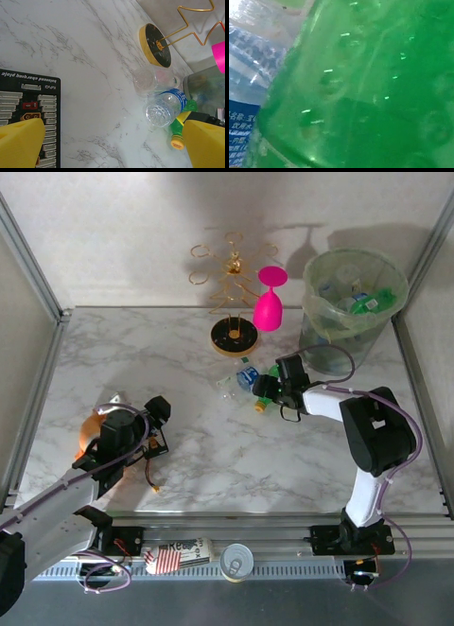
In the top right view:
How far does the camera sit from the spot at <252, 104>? Roughly 8.9 cm from the viewpoint.
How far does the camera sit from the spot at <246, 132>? Roughly 9.2 cm from the viewpoint.
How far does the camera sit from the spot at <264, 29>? Roughly 9.2 cm from the viewpoint.
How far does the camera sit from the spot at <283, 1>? Roughly 8.8 cm from the viewpoint.
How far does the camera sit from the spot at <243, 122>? Roughly 9.0 cm from the viewpoint.
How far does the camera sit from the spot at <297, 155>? Roughly 6.6 cm from the viewpoint.
